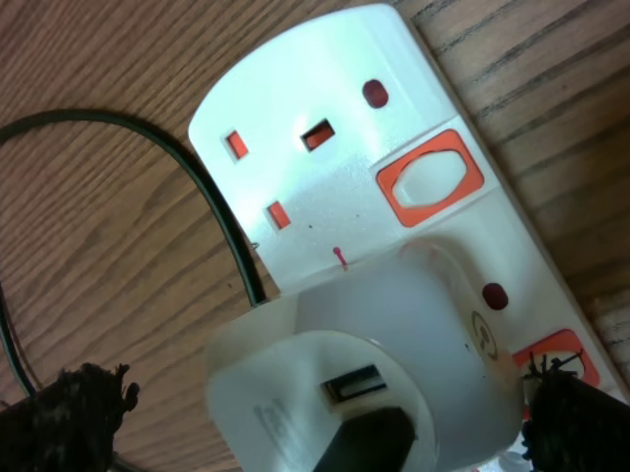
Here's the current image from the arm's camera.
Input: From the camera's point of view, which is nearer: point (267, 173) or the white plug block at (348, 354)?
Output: The white plug block at (348, 354)
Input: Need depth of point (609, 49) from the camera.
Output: 9.5 centimetres
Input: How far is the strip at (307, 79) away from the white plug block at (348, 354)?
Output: 6.4 centimetres
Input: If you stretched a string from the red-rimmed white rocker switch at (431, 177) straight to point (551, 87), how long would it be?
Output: 4.0 centimetres
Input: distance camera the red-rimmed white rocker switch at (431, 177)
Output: 9.8 centimetres
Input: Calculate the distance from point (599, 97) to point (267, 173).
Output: 8.4 centimetres
